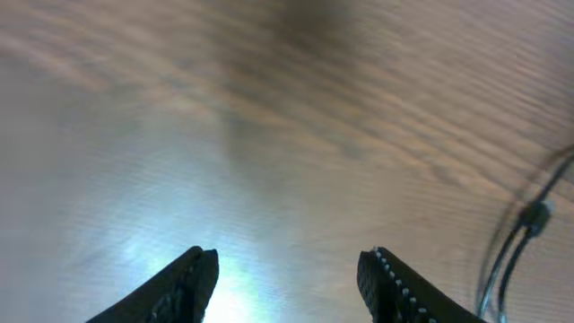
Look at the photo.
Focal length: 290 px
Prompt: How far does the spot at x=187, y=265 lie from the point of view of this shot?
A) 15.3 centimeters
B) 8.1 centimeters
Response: B

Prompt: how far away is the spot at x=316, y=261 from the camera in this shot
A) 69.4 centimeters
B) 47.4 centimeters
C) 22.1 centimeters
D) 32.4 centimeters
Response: C

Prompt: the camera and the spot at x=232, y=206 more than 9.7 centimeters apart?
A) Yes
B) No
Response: A

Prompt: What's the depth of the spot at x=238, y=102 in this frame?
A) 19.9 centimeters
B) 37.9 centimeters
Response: A

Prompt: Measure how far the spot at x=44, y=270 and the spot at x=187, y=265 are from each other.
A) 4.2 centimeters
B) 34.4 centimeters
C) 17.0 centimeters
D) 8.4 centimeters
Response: C

